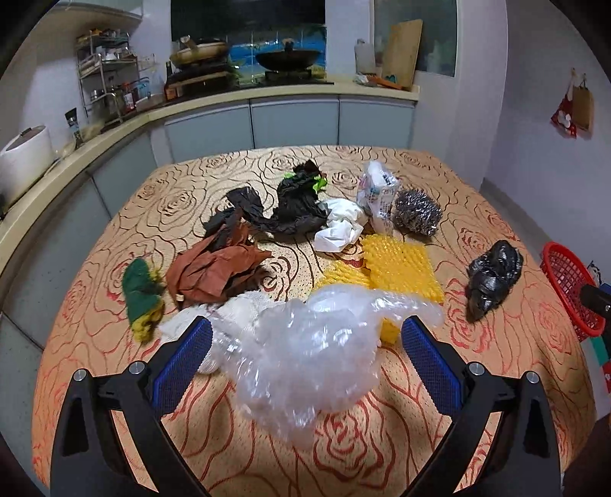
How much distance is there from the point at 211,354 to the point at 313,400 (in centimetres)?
7.4

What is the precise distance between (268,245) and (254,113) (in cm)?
78.5

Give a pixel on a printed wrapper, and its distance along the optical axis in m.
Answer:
[376,195], 0.208 m

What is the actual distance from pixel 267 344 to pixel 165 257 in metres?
0.191

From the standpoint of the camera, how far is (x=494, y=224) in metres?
0.272

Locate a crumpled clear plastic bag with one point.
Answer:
(313, 356)

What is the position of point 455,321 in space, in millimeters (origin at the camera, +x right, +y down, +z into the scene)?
(132, 59, 171)

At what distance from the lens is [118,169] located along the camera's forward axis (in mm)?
526

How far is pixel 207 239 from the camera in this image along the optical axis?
6.51 inches

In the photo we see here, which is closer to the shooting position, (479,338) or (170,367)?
(170,367)

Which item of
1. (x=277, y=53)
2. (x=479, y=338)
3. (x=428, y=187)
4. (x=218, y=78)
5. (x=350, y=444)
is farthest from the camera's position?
(x=218, y=78)

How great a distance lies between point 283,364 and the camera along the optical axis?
10.2 centimetres

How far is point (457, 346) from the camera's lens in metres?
0.154

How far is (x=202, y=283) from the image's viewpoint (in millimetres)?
149

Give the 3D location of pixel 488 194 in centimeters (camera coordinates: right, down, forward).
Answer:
(185.3, -60.6, 180.2)

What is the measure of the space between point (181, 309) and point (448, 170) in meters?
0.506

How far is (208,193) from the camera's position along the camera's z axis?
331 millimetres

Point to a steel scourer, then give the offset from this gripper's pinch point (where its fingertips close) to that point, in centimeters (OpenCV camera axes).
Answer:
(416, 212), offset (11.9, -7.9, 9.9)

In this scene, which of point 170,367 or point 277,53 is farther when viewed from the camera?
point 277,53

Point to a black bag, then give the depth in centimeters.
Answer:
(493, 275), 16.8 centimeters

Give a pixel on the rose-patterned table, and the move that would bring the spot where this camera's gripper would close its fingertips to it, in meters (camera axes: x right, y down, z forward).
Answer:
(493, 217), offset (0.301, -0.094, 0.154)

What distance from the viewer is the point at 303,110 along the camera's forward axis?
32.19 inches

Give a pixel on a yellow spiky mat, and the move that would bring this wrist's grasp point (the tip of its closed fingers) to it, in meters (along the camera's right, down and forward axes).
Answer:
(397, 264), offset (0.076, -0.026, 0.052)
